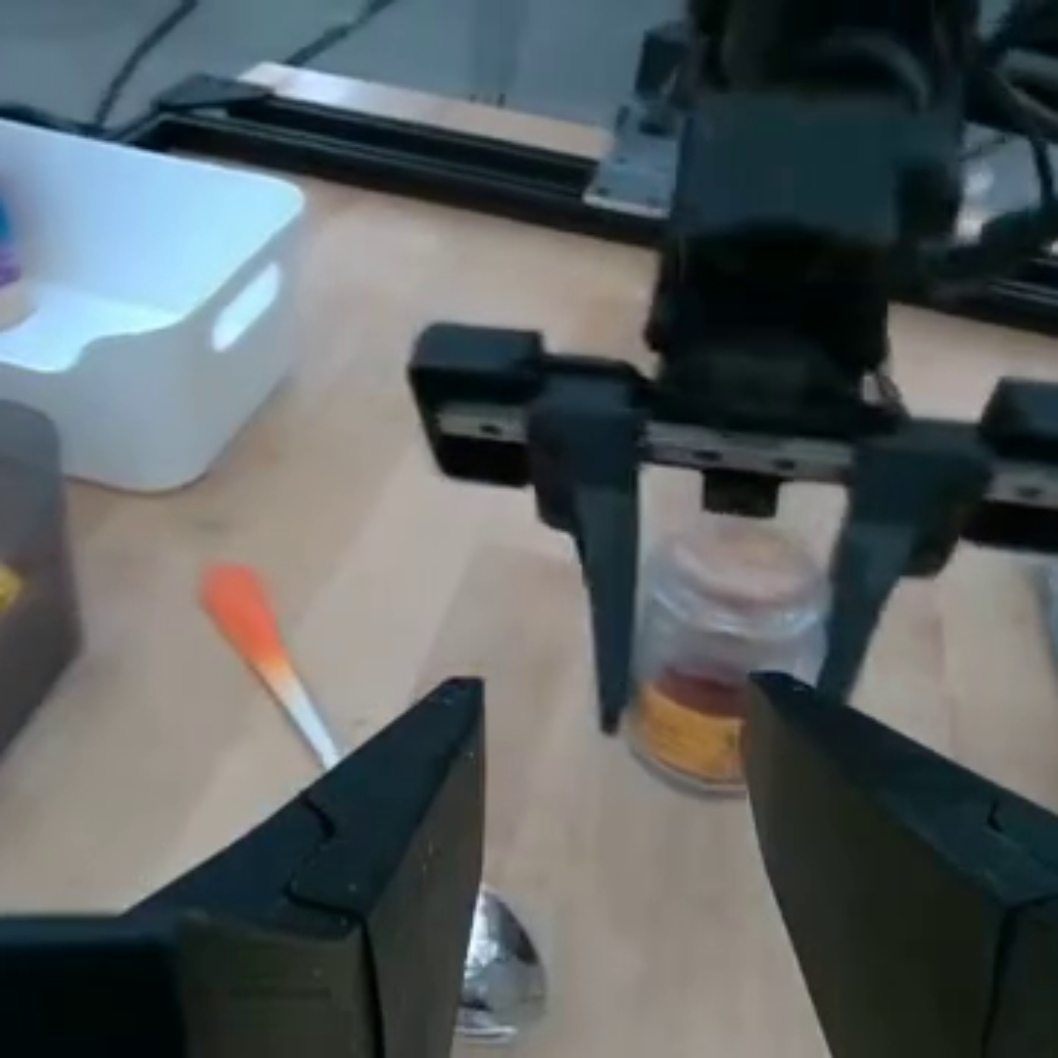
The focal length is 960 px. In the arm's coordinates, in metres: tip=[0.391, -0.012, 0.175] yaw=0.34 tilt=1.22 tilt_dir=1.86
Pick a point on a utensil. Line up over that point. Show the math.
Utensil: pixel (501, 988)
Spot straight below the gripper: below the picture
Offset right in the picture ≈ 0.006 m
Offset up in the picture ≈ 0.042 m
Picture right, in the arm's axes = (cos(yaw), sin(yaw)) = (cos(0.34), sin(0.34)) = (0.943, 0.333)
Picture up, in the arm's axes = (-sin(yaw), cos(yaw)) = (-0.333, 0.943)
Move = offset right × picture right + offset up × picture up = 0.006 × (0.943, 0.333) + 0.042 × (-0.333, 0.943) = (-0.008, 0.042) m
Goal = tip + move = (0.391, -0.012) + (-0.008, 0.042) = (0.383, 0.030) m
Length of the move = √((-0.008)² + 0.042²) = 0.043 m
Lined up before the move (within 0.02 m)? 0.043 ≥ 0.02, so no
